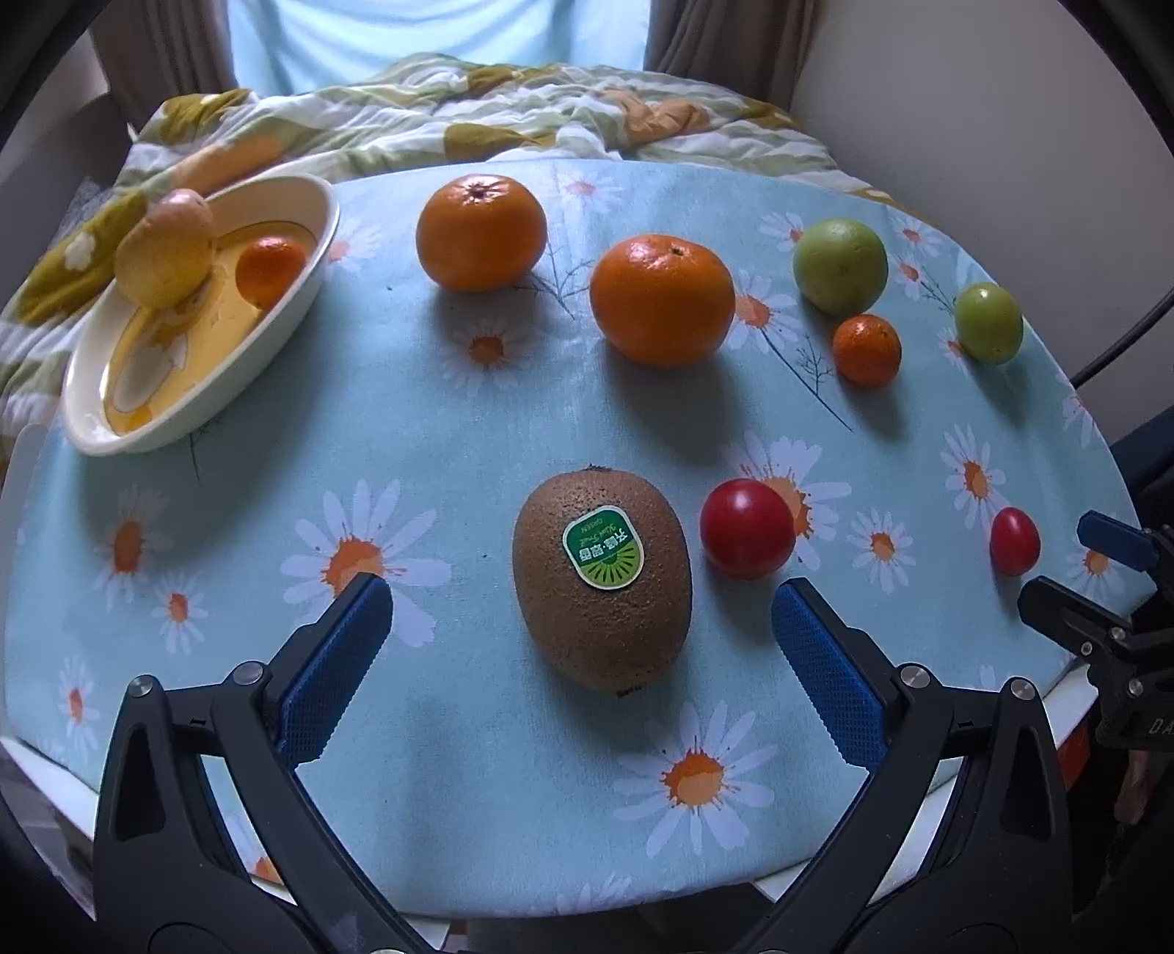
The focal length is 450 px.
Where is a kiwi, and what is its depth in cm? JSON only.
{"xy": [621, 637], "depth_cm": 10.5}
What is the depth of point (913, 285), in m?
0.25
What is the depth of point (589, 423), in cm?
17.0
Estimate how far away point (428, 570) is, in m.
0.14
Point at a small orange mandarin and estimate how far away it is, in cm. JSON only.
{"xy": [662, 293], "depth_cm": 15.0}
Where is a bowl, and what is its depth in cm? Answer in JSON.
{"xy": [303, 200], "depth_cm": 19.9}
